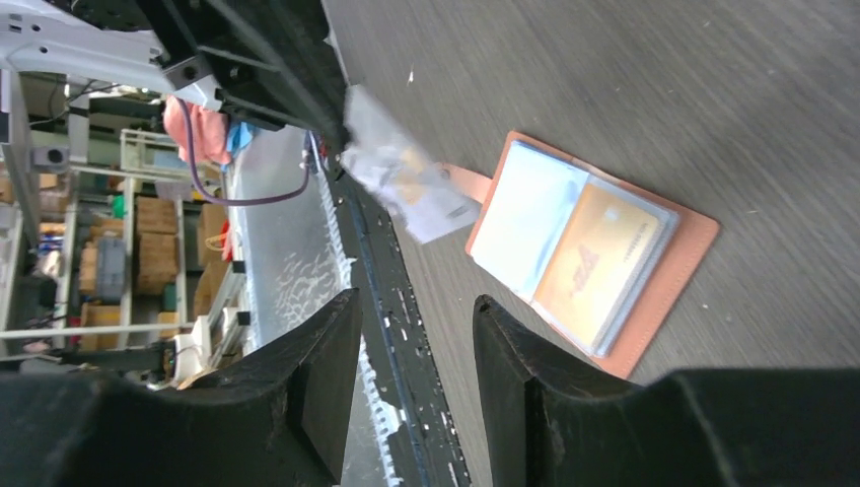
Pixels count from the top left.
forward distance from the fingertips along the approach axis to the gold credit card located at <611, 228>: 9 cm.
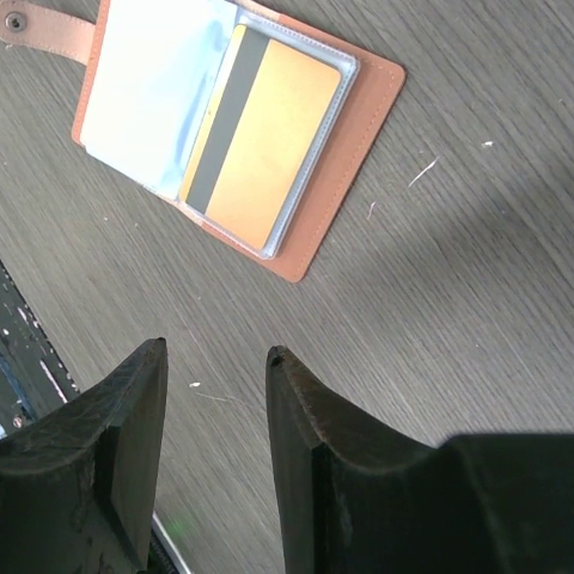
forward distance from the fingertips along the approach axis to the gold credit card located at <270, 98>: 12 cm.
